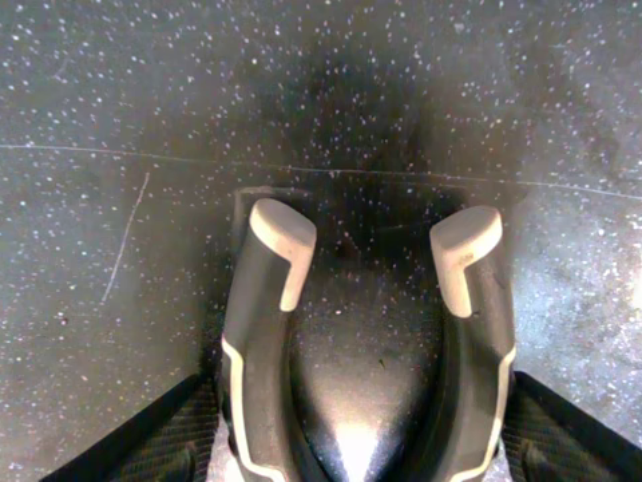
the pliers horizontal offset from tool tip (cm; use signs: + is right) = +2.2
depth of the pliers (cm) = 8.8
